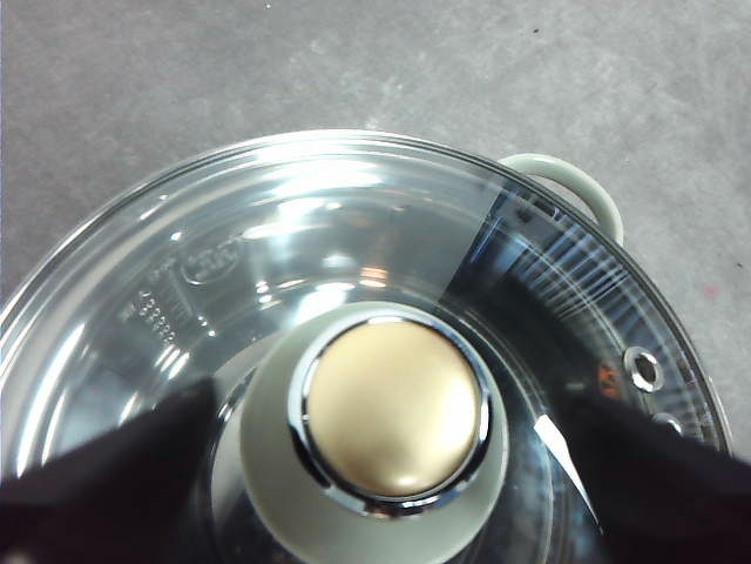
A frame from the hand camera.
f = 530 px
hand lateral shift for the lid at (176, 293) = Left: 79 mm
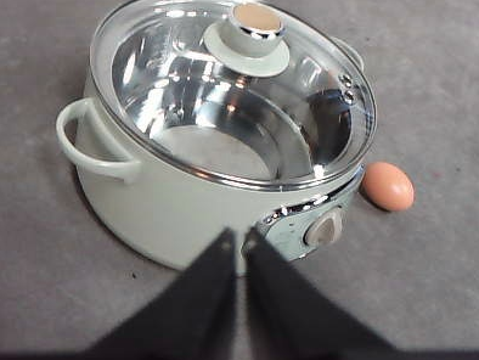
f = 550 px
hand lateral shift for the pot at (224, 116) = Left: 16 mm
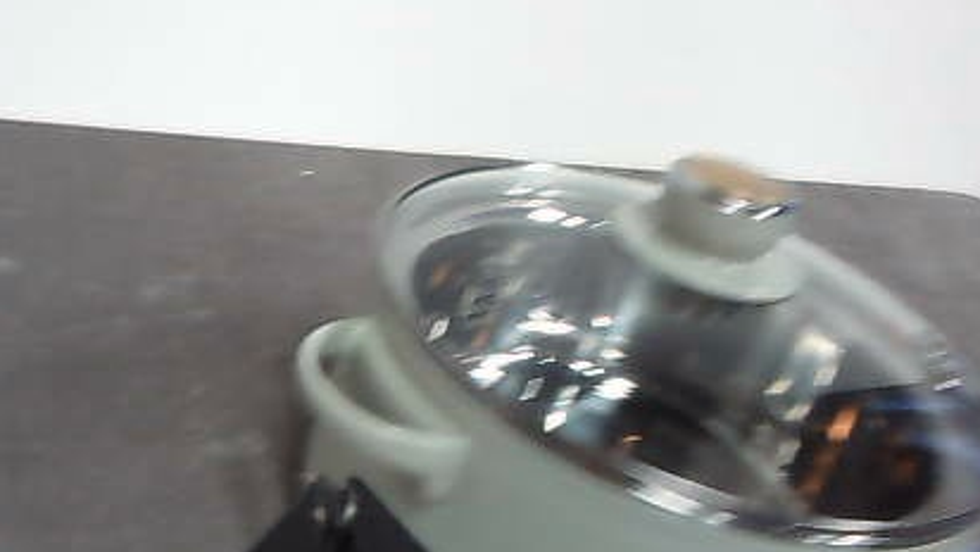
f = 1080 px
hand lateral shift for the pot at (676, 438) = Right: 159 mm
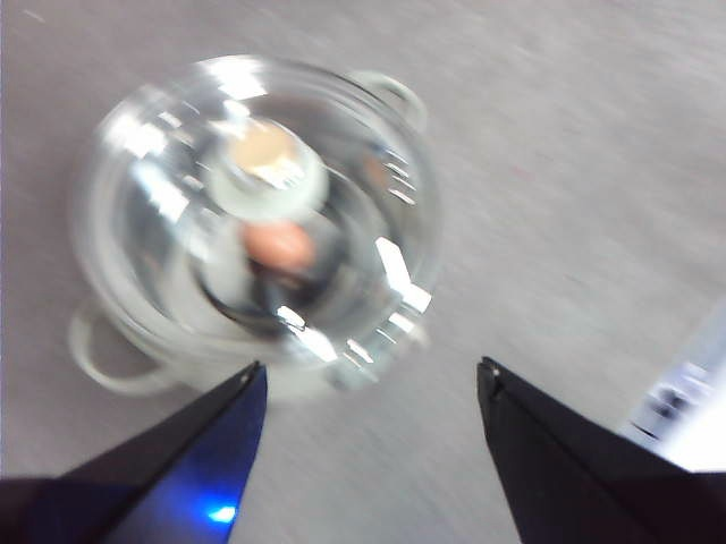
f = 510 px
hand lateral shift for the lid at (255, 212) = Left: 70 mm
